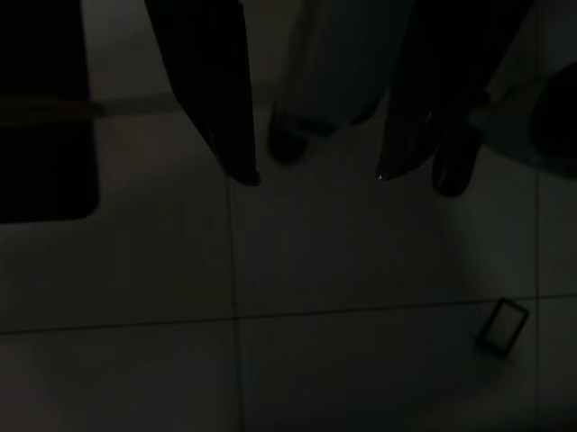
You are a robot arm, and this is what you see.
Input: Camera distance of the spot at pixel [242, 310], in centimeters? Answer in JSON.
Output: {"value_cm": 67.5}
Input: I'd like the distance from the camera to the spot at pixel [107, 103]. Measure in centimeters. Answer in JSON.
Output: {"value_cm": 64.7}
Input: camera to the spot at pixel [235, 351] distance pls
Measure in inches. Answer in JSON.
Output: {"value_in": 26.8}
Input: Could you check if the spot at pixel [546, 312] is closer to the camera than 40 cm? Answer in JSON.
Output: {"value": false}
